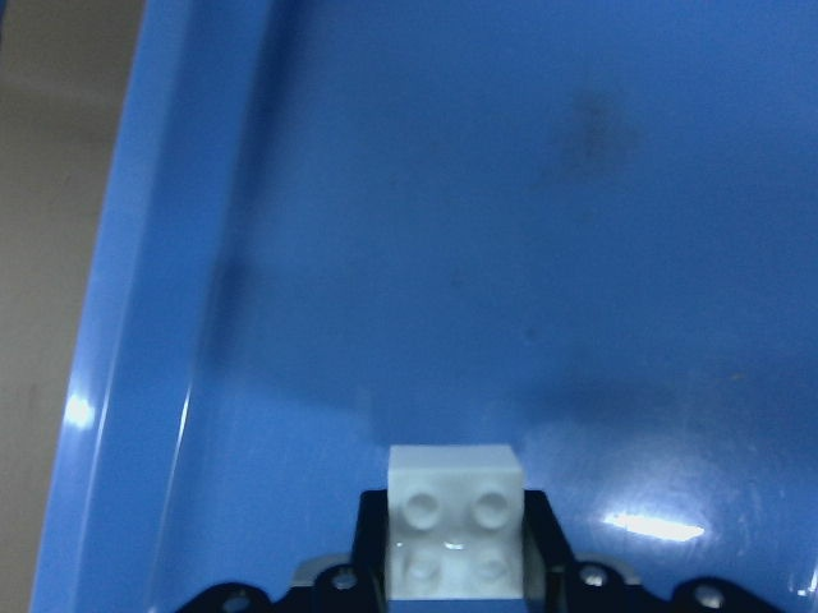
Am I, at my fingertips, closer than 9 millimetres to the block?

No.

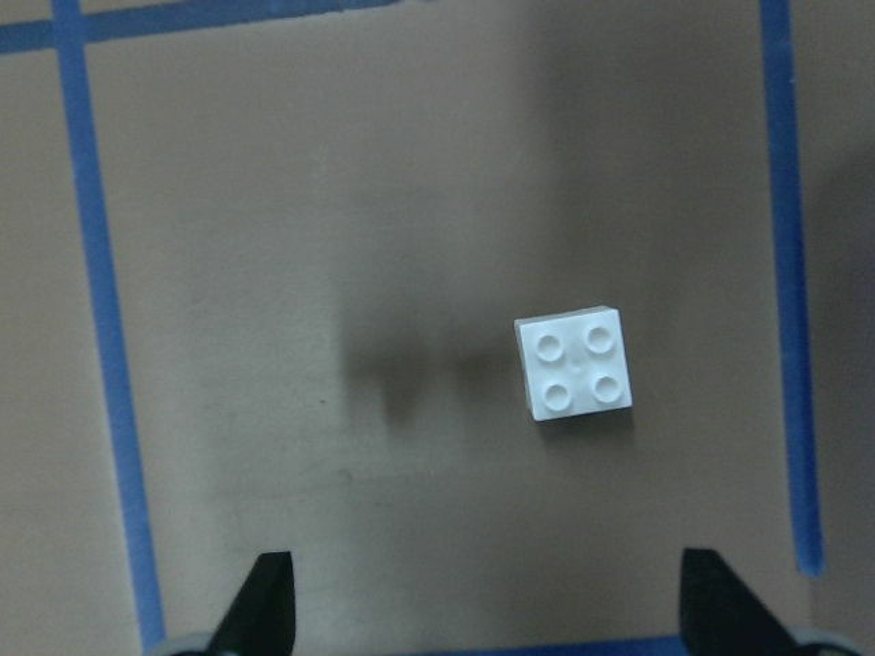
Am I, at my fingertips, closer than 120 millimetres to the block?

Yes.

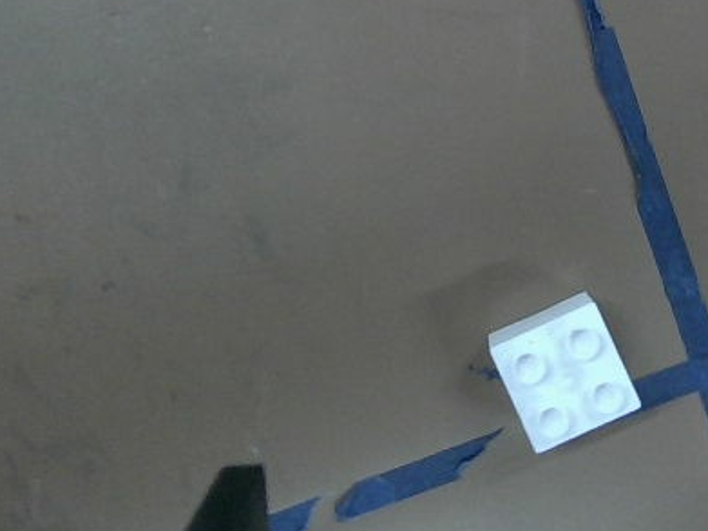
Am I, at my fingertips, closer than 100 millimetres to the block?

Yes.

